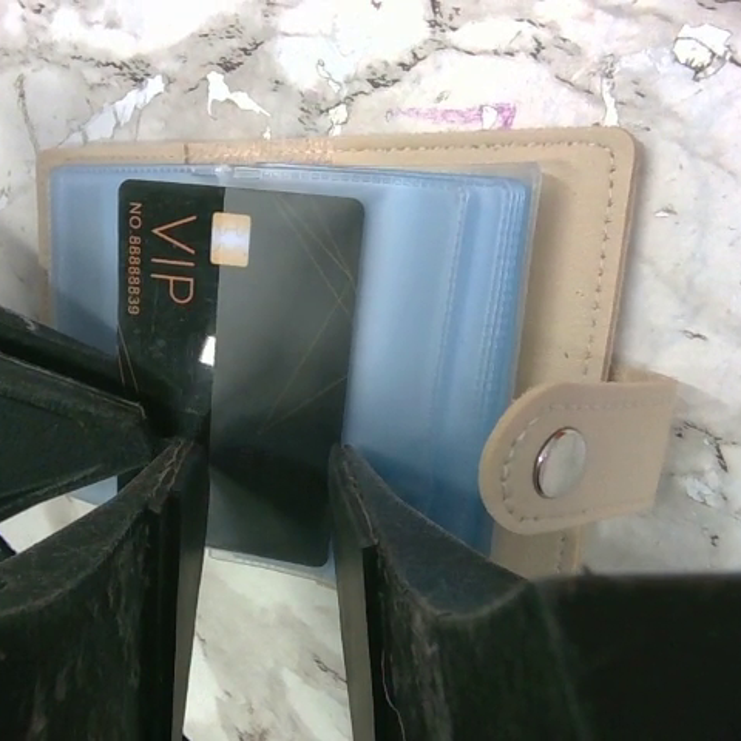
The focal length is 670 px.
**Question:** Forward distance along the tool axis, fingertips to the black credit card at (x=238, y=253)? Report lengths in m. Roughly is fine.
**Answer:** Around 0.03 m

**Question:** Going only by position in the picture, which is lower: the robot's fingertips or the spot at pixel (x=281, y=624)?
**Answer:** The spot at pixel (x=281, y=624)

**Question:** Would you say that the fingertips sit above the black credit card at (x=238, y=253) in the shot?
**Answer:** No

